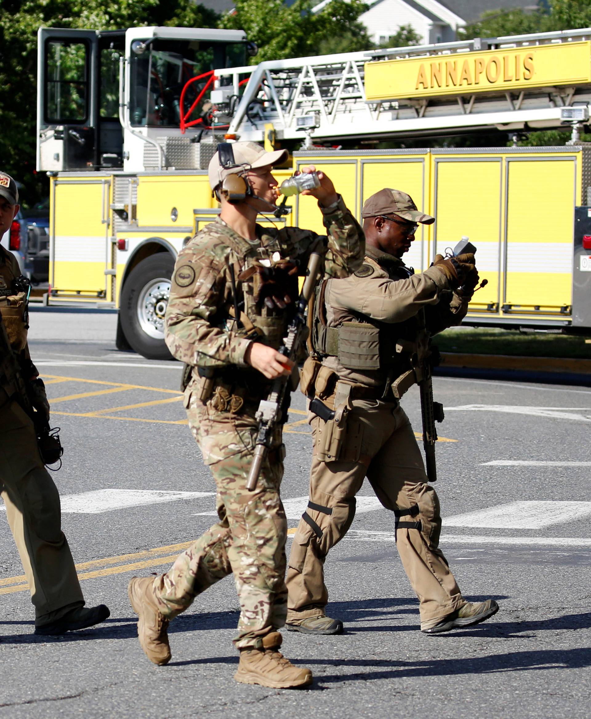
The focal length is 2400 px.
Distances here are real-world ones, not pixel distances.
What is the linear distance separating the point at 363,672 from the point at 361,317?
174cm

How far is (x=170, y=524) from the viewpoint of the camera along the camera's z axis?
13.1m

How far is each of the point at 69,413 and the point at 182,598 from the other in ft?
40.2

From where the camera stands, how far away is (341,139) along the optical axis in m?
29.5

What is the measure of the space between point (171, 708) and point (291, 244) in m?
1.64

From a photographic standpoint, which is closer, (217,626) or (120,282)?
(217,626)

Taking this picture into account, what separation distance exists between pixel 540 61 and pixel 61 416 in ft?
25.0

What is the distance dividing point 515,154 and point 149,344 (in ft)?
18.2

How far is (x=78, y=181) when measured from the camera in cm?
3059

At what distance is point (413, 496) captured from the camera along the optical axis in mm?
9656

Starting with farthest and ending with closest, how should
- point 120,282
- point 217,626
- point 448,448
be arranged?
point 120,282 > point 448,448 > point 217,626

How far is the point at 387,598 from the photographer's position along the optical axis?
413 inches

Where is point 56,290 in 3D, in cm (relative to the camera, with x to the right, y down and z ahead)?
(-310, -90, 3117)

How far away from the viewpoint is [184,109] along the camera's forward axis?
31156 millimetres

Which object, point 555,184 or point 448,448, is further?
point 555,184

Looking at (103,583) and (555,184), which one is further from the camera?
(555,184)

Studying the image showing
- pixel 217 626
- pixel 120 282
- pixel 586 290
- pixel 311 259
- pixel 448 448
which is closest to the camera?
pixel 311 259

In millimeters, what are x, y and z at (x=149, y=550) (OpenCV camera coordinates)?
(-731, 955, 12023)

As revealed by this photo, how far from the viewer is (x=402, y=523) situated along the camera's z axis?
31.7ft

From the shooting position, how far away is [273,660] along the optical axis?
26.4ft

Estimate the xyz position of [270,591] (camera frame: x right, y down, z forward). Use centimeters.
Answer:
(-8, 77, 798)

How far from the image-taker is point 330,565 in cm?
1158

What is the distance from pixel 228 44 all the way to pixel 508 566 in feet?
68.2
